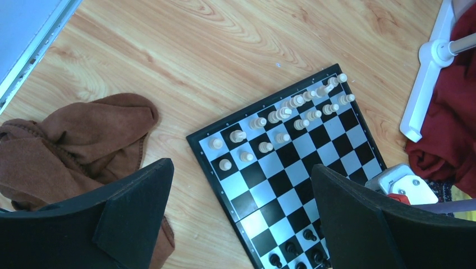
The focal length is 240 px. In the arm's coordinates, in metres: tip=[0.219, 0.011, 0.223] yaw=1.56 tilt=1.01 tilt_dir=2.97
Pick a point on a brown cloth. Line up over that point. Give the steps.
Brown cloth: at (73, 134)
Where the gripper would land: (207, 165)
Gap right in the picture ≈ -0.161 m
Gap up in the picture ≈ 0.032 m
Picture right, in the arm's axes = (cos(yaw), sin(yaw)) = (cos(1.56), sin(1.56)) = (0.011, 1.000)
Picture up, in the arm's axes = (-sin(yaw), cos(yaw)) = (-1.000, 0.011)
Move = gap right × picture right + gap up × picture up = -0.161 × (0.011, 1.000) + 0.032 × (-1.000, 0.011) = (-0.034, -0.161) m
Target = tip + move = (0.219, 0.011) + (-0.034, -0.161) = (0.185, -0.150) m
Length of the move = √((-0.034)² + (-0.161)²) = 0.165 m
Lined up already (within 0.02 m)? 0.165 ≥ 0.02, so no
